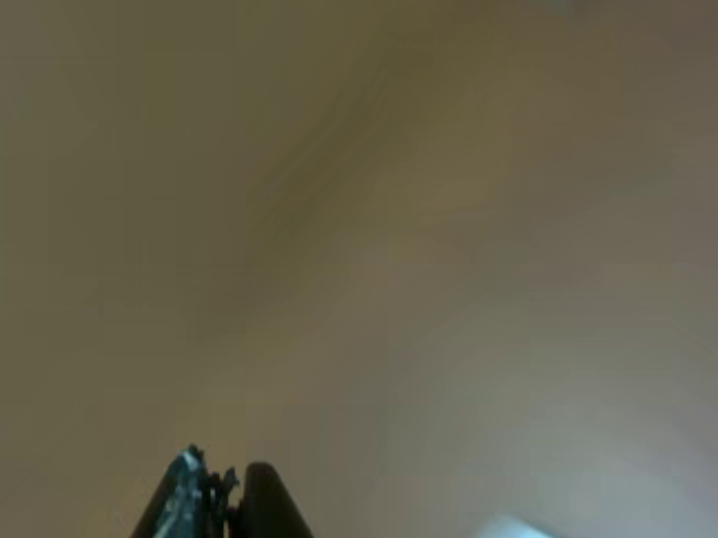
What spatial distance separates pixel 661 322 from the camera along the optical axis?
518 millimetres

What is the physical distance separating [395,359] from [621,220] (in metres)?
0.196

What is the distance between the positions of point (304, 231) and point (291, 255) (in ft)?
0.086

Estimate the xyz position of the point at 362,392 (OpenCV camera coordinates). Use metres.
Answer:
(0.000, 0.100, 0.595)

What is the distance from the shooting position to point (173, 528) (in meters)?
0.071

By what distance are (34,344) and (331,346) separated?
24.7 centimetres

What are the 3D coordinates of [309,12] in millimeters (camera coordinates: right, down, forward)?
(-41, -205, 566)

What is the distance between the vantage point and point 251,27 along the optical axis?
0.536m

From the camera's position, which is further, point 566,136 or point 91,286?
point 566,136

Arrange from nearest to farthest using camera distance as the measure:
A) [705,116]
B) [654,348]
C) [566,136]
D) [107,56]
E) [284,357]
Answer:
[107,56], [654,348], [705,116], [566,136], [284,357]

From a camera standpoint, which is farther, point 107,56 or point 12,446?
point 12,446

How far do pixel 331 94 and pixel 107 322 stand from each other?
277 mm

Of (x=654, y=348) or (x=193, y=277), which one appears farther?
(x=193, y=277)

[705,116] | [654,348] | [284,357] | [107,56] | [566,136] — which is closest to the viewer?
[107,56]

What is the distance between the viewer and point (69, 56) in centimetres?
44.7

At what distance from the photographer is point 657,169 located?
0.557 m

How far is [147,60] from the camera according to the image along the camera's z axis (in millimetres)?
490

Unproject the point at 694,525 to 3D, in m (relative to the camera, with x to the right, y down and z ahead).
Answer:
(0.195, 0.151, 0.470)

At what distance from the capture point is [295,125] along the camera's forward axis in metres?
0.619

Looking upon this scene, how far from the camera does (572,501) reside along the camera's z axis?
1.645 ft

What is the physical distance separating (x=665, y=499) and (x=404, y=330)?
0.691 feet

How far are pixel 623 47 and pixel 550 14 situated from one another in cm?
7.5

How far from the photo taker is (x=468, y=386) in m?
0.559
